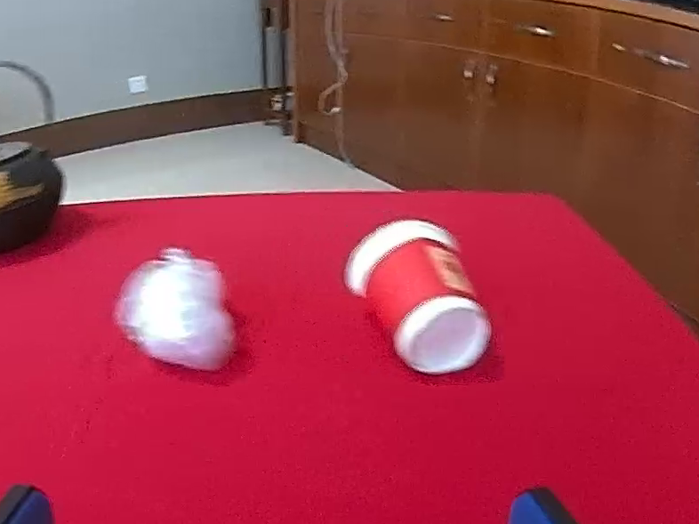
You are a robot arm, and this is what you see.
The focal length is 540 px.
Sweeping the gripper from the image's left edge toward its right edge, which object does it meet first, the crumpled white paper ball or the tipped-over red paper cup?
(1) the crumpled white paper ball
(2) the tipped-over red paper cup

1

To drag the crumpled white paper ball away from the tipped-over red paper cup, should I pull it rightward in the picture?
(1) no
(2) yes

1

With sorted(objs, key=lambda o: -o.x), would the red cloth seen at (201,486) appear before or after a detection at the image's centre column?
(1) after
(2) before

1

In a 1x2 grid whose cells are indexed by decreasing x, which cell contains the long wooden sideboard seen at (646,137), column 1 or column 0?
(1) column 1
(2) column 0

2

